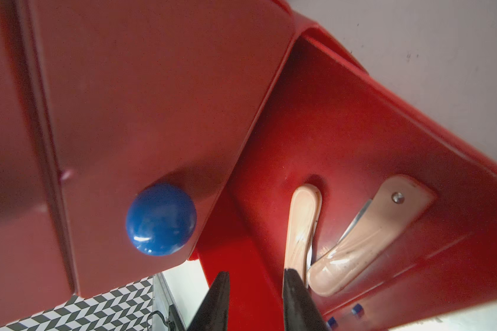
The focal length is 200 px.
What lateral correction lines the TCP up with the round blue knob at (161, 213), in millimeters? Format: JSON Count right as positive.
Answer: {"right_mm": -39}
